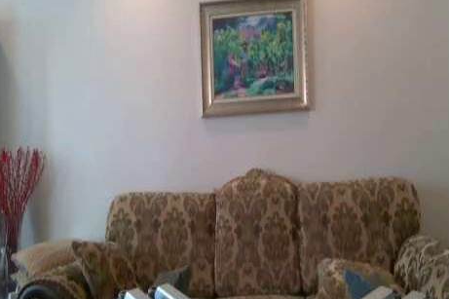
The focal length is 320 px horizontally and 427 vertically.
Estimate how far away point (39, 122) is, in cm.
246.9
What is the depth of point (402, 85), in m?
2.23
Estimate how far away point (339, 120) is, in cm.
226.6
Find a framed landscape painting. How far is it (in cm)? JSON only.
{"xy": [255, 56], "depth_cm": 232.8}
